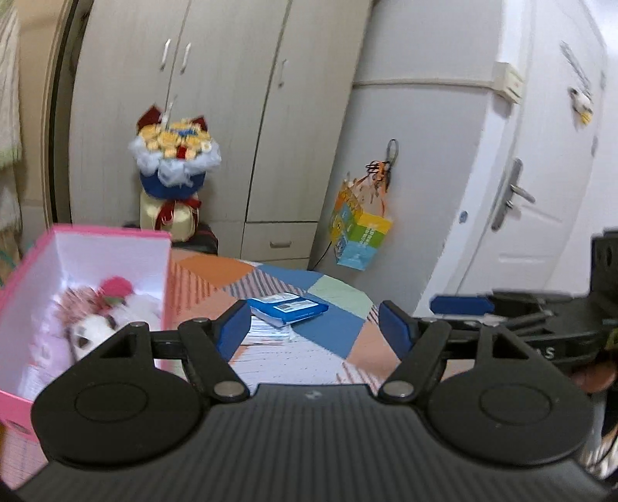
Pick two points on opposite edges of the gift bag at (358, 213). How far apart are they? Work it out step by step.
Physical size ≈ 29.1 cm
Opposite edges: (354, 180), (366, 266)
Size in the image = √((366 - 354)² + (266 - 180)²) = 87 px
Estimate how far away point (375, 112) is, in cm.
99.1
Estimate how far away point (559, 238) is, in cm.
96.1
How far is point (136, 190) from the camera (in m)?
0.859
